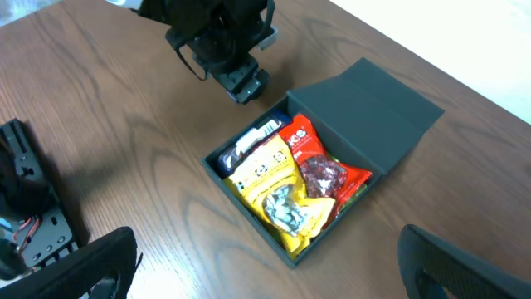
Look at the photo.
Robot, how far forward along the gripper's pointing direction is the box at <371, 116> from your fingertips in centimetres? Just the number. 39.3
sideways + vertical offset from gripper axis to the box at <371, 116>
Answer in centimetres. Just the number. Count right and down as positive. (+19.2, +7.8)
